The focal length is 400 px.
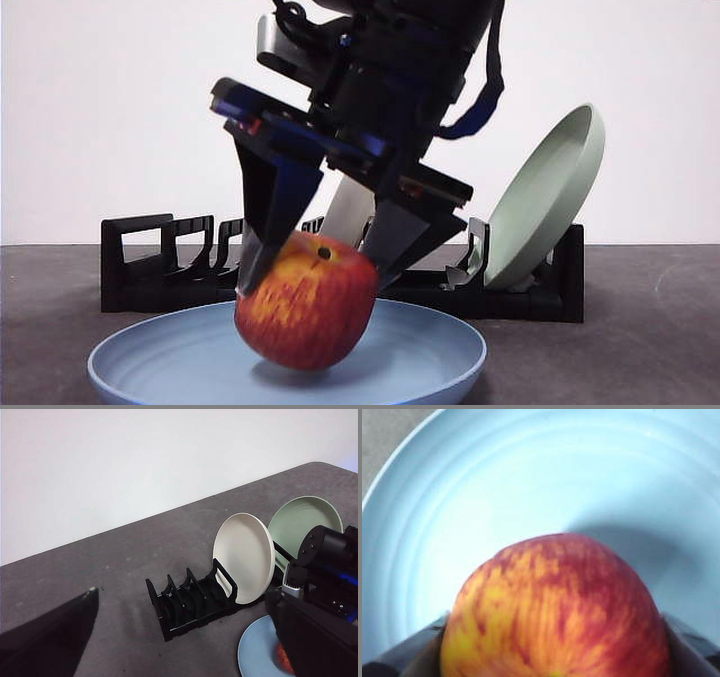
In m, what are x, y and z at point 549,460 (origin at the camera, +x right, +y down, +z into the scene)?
(0.004, -0.035, 0.171)

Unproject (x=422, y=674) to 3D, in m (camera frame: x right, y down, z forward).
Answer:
(-0.030, 0.034, 0.104)

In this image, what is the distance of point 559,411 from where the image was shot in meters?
0.163

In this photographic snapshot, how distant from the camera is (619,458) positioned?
0.162 metres

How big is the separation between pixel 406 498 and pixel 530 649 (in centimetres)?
11.0

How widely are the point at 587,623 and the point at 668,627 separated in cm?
3.5

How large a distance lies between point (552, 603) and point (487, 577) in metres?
0.021

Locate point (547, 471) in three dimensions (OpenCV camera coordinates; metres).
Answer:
(0.003, -0.031, 0.172)

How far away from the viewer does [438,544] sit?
185 mm

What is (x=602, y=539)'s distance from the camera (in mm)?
168

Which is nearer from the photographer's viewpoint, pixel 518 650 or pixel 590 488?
pixel 518 650

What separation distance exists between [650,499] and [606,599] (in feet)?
0.234

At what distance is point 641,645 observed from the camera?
10.1 cm

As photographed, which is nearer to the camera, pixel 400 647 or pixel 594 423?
pixel 400 647

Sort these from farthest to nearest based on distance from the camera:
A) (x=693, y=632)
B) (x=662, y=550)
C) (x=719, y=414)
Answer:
(x=662, y=550), (x=719, y=414), (x=693, y=632)

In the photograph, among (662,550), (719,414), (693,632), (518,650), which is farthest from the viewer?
(662,550)

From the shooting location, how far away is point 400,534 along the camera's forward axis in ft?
0.601

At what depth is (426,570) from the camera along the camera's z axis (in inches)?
7.36

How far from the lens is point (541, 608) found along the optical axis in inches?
3.88

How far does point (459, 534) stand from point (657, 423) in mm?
96

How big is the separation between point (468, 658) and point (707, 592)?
0.322 ft

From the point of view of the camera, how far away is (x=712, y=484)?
5.87 inches

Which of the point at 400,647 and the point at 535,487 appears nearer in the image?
the point at 400,647
